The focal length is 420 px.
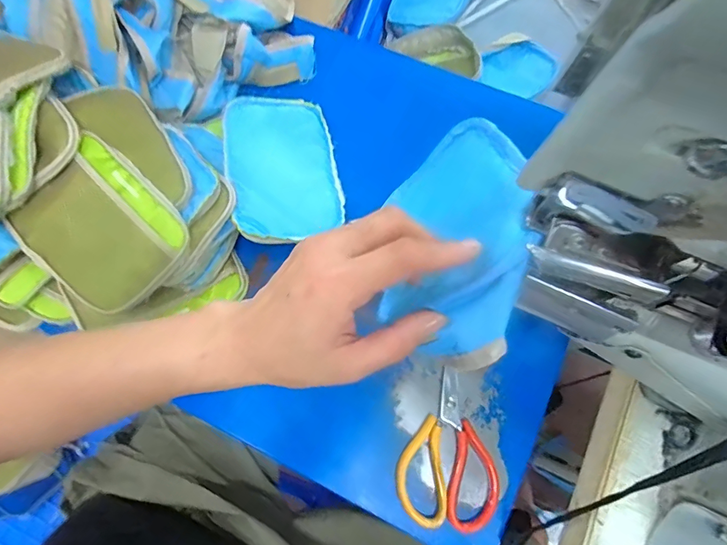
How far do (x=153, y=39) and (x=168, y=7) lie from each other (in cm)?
6.4

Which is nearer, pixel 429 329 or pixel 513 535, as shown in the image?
pixel 429 329

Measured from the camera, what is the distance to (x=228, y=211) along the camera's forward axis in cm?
46.4

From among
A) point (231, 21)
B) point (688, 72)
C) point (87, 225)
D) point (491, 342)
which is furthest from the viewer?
point (231, 21)

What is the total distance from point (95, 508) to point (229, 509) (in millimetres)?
151

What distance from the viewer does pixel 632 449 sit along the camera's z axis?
39.4cm

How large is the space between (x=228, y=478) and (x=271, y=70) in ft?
1.723

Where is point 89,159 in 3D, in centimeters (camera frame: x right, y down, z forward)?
(-29.3, -12.1, 41.9)

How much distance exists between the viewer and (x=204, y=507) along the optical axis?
42.9 centimetres

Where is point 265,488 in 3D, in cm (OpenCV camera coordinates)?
(-11.8, 25.8, 48.8)

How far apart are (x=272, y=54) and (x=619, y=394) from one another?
0.563 m

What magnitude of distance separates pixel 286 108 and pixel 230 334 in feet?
1.232

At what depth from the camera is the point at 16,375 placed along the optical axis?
24.9 cm

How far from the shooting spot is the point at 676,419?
397 mm

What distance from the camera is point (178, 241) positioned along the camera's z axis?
431 millimetres

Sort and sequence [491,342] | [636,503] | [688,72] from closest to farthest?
[688,72] → [491,342] → [636,503]

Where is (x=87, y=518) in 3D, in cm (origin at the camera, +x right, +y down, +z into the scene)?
(-29.8, 26.5, 42.3)

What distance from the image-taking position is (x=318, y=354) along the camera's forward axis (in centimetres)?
23.4

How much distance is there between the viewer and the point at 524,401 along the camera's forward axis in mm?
481

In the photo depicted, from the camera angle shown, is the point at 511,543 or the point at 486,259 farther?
the point at 511,543

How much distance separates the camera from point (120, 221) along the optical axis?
42.5 cm

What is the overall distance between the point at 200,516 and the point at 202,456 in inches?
2.41
